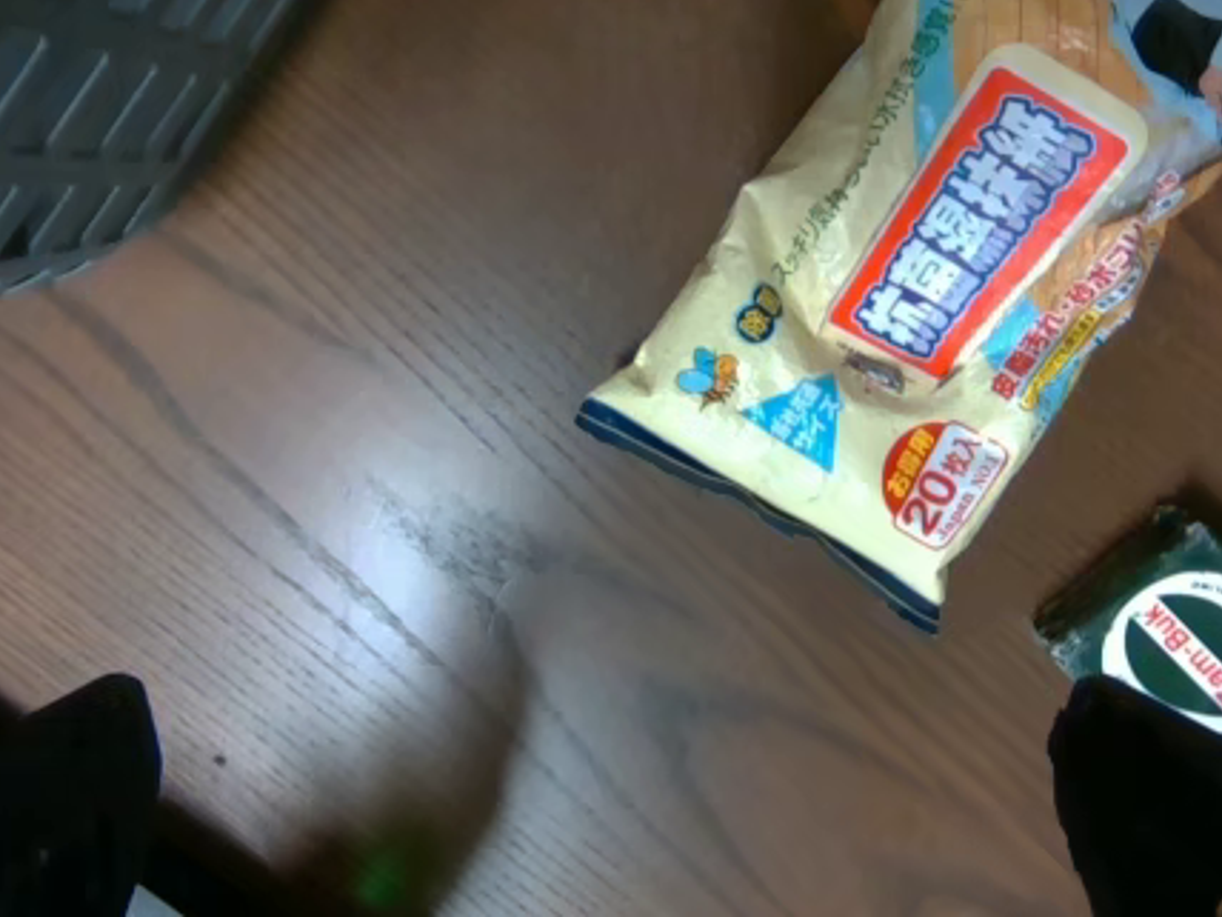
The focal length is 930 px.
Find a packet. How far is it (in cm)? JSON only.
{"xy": [1080, 64], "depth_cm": 24.1}
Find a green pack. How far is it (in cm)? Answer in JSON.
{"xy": [1169, 621], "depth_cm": 29.3}
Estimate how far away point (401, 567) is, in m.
0.336
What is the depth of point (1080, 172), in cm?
24.9
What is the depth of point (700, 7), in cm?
29.4
